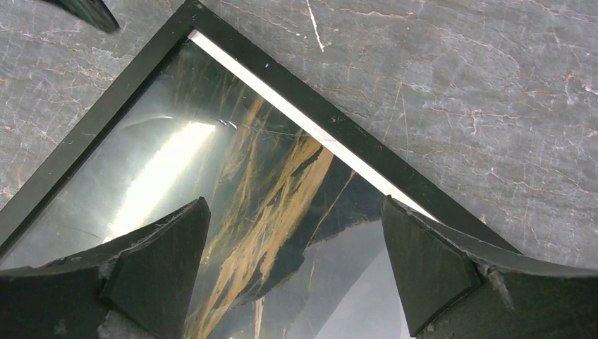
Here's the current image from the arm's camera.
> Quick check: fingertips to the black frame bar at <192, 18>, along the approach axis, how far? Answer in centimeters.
18.5 centimeters
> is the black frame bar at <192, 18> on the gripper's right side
no
